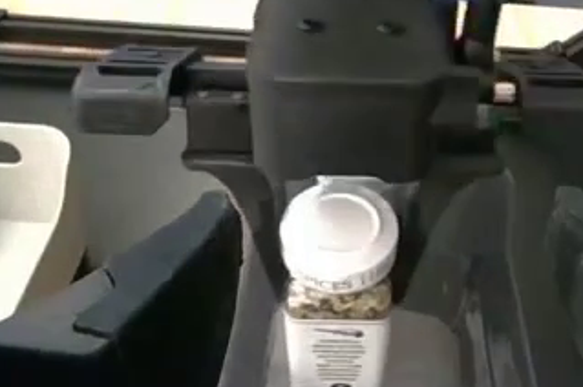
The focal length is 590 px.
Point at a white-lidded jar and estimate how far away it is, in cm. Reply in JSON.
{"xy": [339, 225], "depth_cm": 22.7}
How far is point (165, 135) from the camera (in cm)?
46.8
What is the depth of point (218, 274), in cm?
8.7
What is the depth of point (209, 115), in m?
0.209
